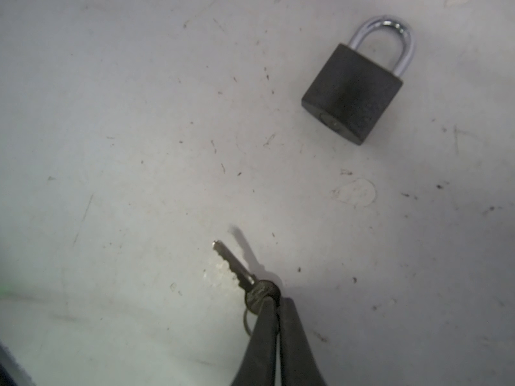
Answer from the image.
[INFO] fingertips to the shackle along approach axis: 6 cm.
[INFO] Vertical direction from the gripper's centerline to the shackle in wrist view: Up.
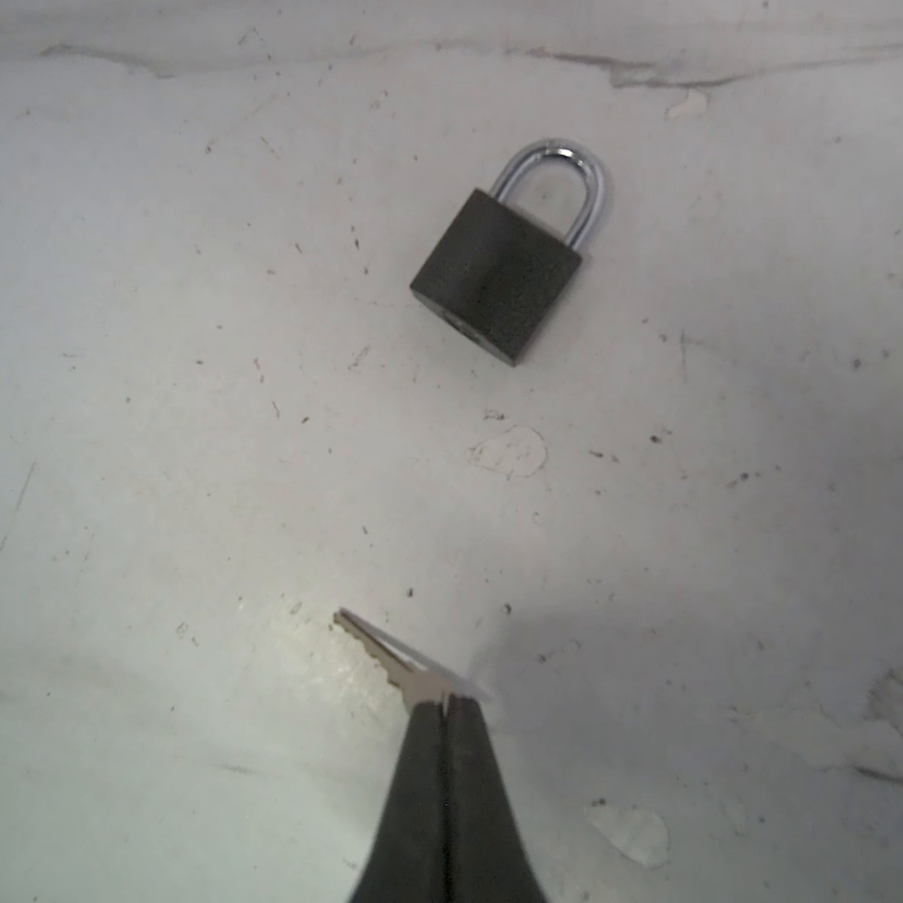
[INFO] fingertips to the padlock along approach axis: 6 cm.
[INFO] Vertical direction from the gripper's centerline to the padlock in wrist view: Up.
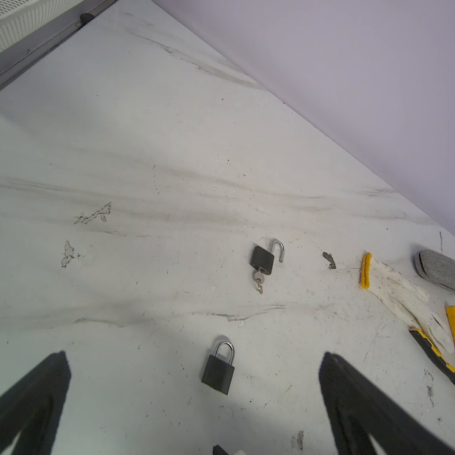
[INFO] fingertips to the black padlock at (220, 370) along approach axis: 13 cm.
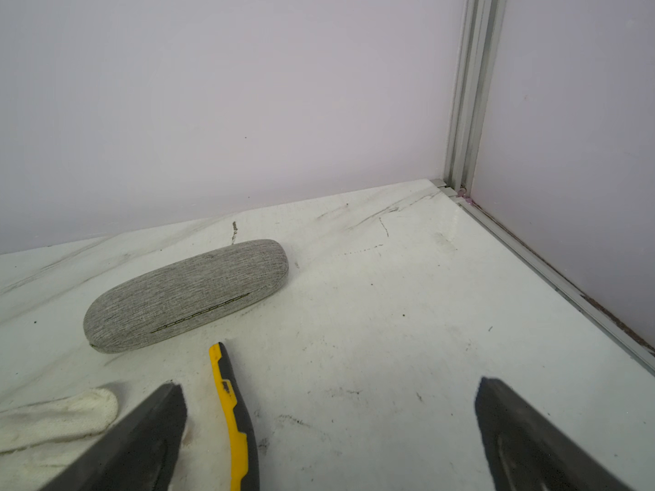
[INFO] fingertips to the grey oval case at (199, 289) along approach axis: 13 cm.
